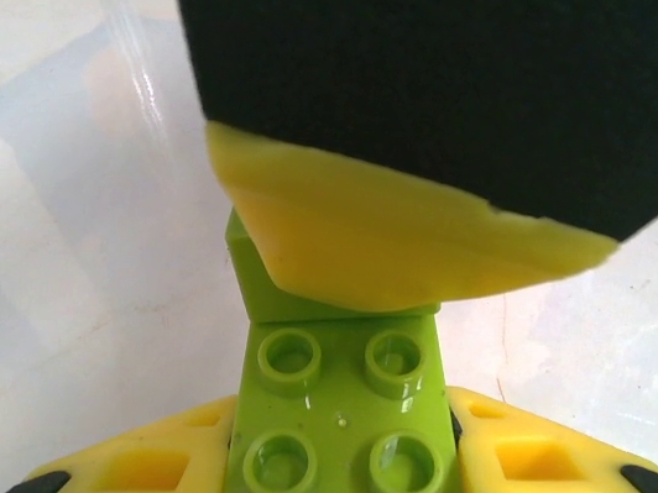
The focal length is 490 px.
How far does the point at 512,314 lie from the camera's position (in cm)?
20.7

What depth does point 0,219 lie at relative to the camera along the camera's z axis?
262 mm

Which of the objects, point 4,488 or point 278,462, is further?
point 4,488

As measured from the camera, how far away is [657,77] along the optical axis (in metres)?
0.031

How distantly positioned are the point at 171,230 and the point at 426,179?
0.762 ft

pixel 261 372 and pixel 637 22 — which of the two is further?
pixel 261 372

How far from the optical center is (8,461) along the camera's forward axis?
17.3 centimetres

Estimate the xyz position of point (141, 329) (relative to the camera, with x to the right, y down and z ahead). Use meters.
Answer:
(-0.080, 0.035, 0.210)

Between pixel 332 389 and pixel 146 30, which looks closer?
pixel 332 389

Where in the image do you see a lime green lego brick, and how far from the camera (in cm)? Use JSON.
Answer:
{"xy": [341, 418], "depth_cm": 6.9}

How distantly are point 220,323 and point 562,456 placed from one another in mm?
165

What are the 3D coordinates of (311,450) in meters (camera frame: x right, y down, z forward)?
(-0.002, 0.026, 0.062)

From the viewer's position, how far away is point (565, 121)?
3.3 centimetres

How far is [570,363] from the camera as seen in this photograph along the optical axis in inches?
7.47

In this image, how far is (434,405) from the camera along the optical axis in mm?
71

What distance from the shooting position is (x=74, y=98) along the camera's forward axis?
352 millimetres

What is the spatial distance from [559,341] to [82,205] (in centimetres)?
24.8

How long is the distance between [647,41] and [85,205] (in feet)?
0.930
